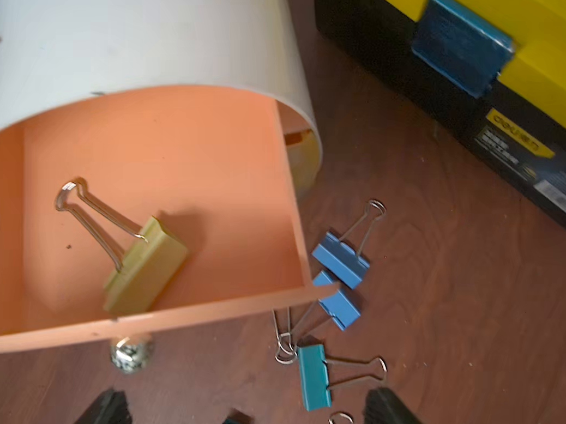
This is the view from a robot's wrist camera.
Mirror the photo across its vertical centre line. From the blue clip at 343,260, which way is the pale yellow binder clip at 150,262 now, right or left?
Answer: Right
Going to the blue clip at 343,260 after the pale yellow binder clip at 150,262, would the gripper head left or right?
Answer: Right
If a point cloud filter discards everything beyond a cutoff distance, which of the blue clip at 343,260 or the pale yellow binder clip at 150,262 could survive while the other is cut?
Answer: The pale yellow binder clip
